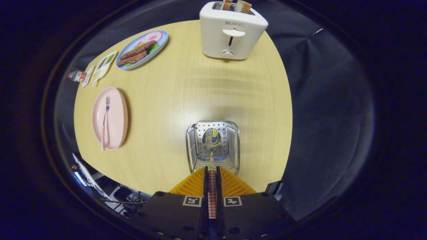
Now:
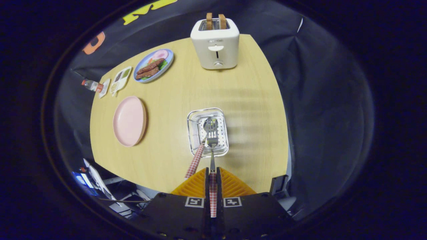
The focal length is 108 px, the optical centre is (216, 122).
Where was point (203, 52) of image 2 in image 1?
[212, 35]
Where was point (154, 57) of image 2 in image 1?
[144, 40]
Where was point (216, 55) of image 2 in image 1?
[229, 41]
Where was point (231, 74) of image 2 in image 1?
[239, 67]
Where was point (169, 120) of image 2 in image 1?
[156, 118]
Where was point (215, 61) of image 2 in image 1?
[224, 48]
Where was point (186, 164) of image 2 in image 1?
[178, 169]
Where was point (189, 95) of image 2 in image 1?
[183, 87]
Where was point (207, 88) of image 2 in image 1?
[207, 80]
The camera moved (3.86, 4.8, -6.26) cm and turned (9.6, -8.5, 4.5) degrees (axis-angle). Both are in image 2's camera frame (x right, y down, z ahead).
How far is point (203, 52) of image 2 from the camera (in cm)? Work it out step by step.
Same point in image 1: (212, 35)
Lens distortion: too large to triangulate
Depth by eye ≈ 23.7 cm
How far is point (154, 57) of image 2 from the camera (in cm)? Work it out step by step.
Same point in image 1: (144, 40)
Lens distortion: too large to triangulate
Depth by eye ≈ 34.7 cm
